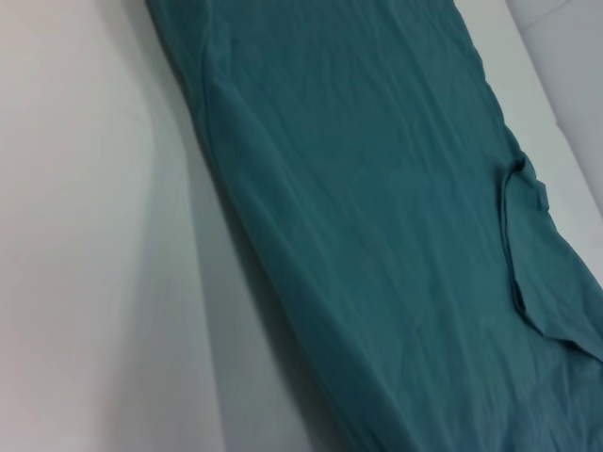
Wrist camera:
- the spot at pixel [519, 355] distance from lens: 17.0 inches
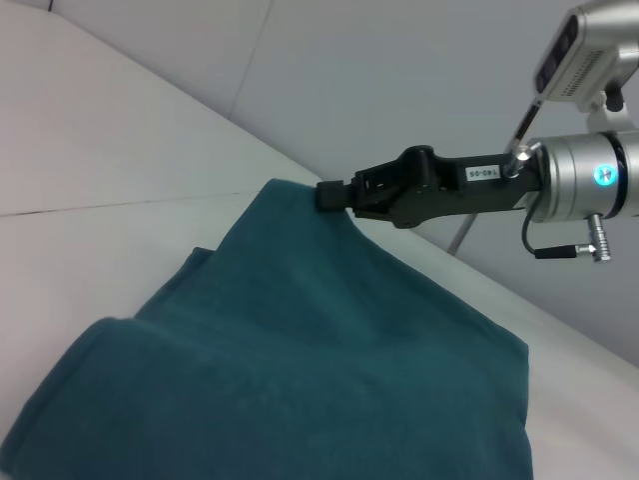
- the spot at pixel [365, 177] distance from lens: 17.2 inches
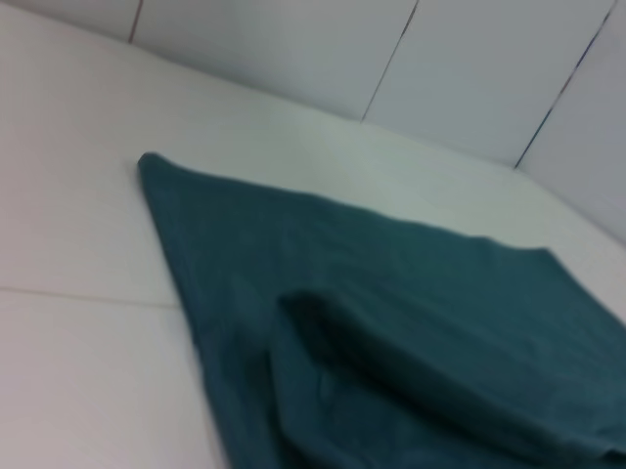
- the spot at pixel [49, 56] distance from lens: 26.2 inches
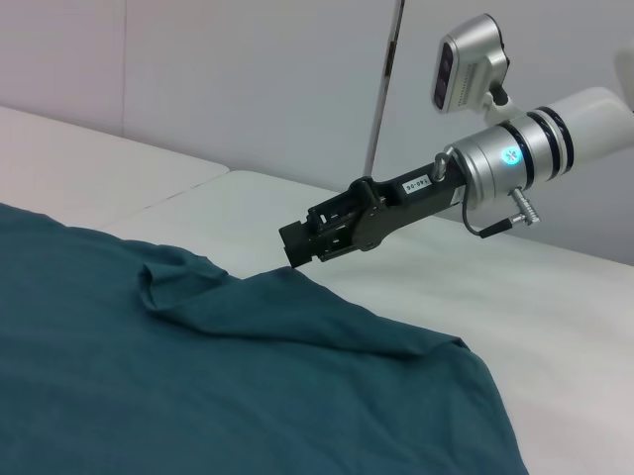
- the spot at pixel [520, 344] distance from lens: 19.8 inches
